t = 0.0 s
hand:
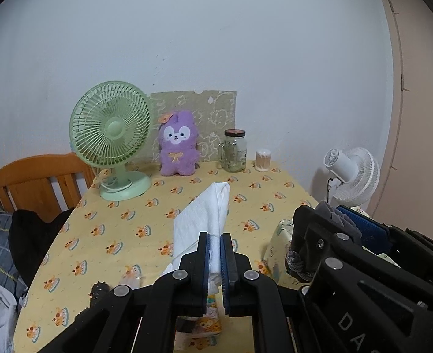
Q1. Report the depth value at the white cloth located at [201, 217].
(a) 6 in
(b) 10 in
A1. (a)

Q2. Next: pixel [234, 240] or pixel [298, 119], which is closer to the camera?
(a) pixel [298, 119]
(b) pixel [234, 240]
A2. (b)

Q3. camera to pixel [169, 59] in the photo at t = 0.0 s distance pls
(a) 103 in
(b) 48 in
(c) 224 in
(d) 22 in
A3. (d)

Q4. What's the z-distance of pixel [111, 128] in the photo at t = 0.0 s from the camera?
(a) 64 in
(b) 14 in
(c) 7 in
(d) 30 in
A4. (b)

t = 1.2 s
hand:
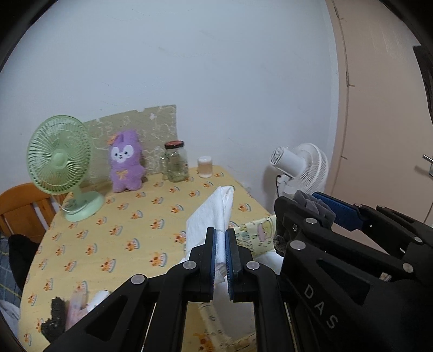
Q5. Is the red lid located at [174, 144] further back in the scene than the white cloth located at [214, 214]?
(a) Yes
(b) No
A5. (a)

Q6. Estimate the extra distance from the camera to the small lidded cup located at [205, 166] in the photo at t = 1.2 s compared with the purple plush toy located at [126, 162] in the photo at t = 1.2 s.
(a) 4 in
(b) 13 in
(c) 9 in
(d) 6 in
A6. (a)

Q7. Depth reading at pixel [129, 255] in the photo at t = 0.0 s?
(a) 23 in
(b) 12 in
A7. (b)

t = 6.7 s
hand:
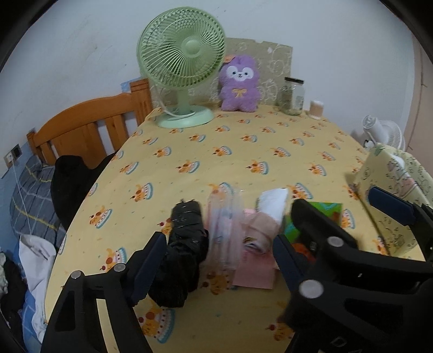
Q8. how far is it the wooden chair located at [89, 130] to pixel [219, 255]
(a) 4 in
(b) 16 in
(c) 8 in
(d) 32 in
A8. (d)

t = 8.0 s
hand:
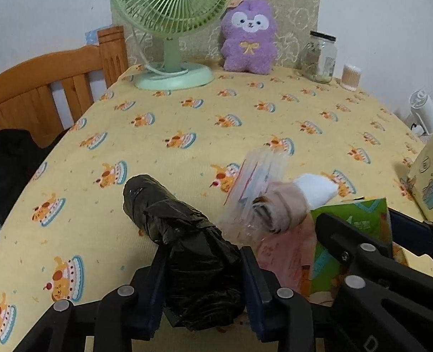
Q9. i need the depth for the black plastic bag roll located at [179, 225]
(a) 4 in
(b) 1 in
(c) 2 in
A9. (a)

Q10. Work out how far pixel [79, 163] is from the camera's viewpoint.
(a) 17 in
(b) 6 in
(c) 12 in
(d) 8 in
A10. (d)

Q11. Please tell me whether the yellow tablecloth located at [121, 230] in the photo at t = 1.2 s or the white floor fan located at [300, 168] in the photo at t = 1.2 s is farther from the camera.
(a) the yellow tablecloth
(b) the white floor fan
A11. (b)

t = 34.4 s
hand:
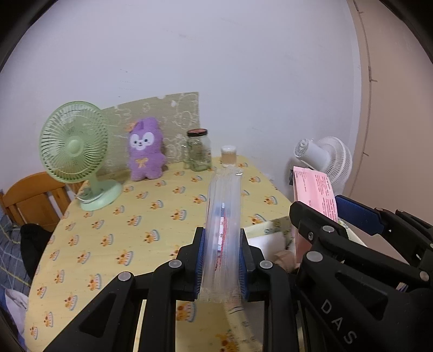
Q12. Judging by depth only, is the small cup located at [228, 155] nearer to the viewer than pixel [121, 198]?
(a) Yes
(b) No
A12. (b)

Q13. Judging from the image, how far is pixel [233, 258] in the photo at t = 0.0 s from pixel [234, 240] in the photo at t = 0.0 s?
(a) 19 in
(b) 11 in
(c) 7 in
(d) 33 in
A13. (b)

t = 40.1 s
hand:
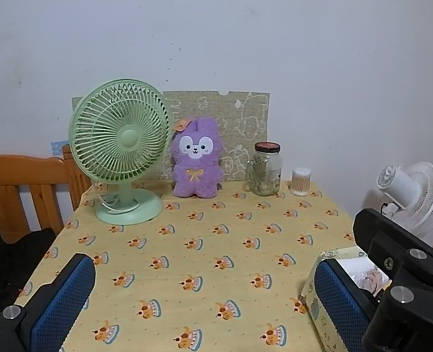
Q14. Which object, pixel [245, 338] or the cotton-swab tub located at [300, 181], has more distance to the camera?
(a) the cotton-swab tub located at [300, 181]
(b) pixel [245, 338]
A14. (a)

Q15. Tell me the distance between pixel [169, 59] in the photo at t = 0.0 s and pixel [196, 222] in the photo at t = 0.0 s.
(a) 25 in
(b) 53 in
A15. (a)

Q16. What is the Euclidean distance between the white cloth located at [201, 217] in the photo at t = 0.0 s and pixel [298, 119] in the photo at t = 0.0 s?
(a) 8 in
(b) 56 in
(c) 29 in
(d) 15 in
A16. (c)

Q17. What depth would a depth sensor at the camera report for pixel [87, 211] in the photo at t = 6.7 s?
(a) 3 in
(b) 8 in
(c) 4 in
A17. (b)

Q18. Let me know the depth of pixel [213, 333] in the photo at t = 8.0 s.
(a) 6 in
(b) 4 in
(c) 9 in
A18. (b)

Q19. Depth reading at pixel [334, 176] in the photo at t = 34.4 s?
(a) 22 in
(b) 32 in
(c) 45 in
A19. (a)

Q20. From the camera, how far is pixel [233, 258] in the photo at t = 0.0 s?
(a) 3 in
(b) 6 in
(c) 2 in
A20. (a)

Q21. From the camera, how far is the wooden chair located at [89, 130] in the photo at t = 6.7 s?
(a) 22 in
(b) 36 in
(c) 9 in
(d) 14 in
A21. (a)

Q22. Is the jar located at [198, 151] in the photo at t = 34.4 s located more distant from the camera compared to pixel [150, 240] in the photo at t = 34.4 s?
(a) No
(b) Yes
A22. (b)

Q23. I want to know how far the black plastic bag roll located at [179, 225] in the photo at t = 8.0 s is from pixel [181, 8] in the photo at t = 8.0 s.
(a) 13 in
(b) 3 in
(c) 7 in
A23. (a)

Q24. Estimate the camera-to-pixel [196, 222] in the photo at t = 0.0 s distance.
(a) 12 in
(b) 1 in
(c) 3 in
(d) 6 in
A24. (d)

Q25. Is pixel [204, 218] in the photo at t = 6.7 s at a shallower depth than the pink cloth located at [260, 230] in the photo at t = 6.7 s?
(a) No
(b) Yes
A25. (a)

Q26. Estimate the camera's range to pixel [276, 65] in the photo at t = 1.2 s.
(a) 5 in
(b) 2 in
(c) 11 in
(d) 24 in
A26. (d)

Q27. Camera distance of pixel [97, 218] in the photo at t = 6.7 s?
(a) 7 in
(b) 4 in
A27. (a)

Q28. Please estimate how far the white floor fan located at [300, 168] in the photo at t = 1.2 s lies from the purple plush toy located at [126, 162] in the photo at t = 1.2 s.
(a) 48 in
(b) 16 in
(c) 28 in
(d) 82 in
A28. (c)

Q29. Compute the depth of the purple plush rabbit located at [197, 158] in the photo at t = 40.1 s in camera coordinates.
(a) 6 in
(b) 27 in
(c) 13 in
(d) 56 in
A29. (b)

